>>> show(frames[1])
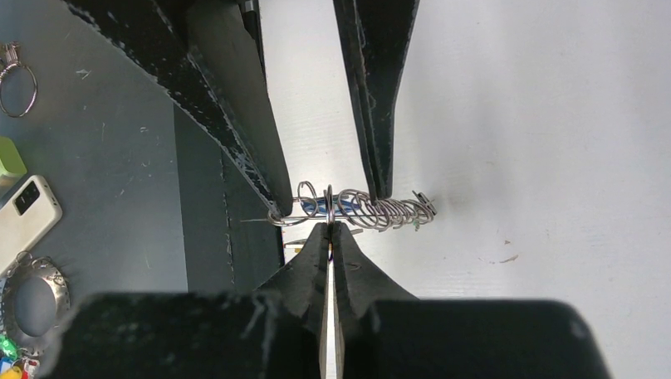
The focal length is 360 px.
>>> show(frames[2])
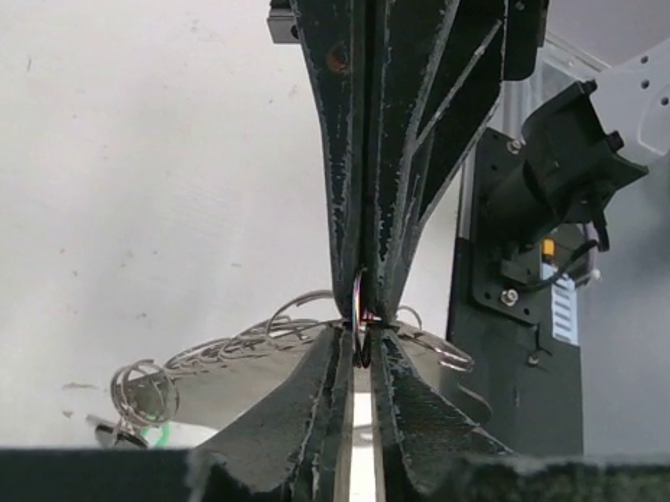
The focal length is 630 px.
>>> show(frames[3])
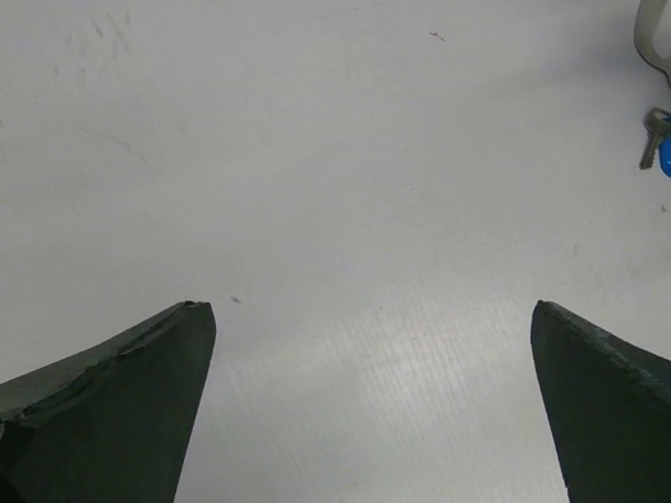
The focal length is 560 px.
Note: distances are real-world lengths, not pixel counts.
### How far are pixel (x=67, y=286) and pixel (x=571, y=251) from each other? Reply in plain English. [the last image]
321 mm

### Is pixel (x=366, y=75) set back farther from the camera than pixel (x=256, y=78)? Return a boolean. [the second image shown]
false

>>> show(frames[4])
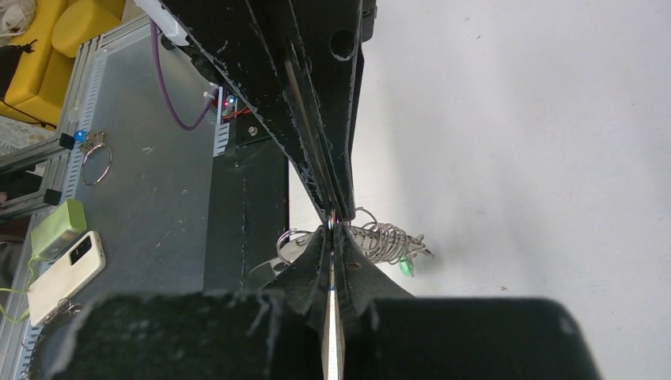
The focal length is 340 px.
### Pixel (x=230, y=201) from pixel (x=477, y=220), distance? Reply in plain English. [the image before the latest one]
It comes to 162 mm.

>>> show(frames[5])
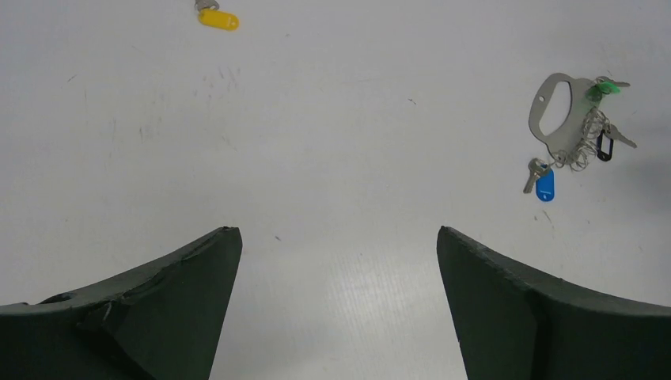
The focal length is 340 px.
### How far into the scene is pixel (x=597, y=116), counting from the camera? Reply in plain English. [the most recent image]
Looks like 456 mm.

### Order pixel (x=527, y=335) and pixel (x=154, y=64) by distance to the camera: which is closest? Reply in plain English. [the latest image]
That would be pixel (x=527, y=335).

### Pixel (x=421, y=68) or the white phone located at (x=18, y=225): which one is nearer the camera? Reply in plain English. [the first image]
Pixel (x=421, y=68), it seems.

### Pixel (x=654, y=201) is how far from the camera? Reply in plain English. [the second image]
682 mm or so.

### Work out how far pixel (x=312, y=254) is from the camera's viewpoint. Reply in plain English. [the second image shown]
Approximately 465 mm.

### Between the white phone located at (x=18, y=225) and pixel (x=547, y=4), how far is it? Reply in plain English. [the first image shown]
Just about 730 mm.

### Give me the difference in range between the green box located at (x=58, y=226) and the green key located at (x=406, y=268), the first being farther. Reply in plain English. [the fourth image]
231 mm more distance.

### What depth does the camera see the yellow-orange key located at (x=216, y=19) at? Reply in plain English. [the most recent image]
The yellow-orange key located at (x=216, y=19) sits about 426 mm away.

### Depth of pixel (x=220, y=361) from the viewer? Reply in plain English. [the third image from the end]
337 mm.

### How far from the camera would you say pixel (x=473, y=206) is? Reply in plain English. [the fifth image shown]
Estimated at 397 mm.

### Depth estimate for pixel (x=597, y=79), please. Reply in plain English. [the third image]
About 395 mm from the camera.

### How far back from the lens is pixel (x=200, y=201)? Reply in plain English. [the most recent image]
Pixel (x=200, y=201) sits about 361 mm away.

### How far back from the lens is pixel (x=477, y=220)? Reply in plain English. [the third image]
The depth is 366 mm.

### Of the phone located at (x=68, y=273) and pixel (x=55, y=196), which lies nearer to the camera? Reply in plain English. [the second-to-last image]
I'd say the phone located at (x=68, y=273).

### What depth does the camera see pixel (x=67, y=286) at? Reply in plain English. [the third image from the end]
Estimated at 343 mm.

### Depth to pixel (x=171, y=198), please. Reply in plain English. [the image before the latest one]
The camera is 542 mm from pixel (x=171, y=198).

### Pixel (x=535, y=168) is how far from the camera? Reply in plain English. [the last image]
Around 420 mm.

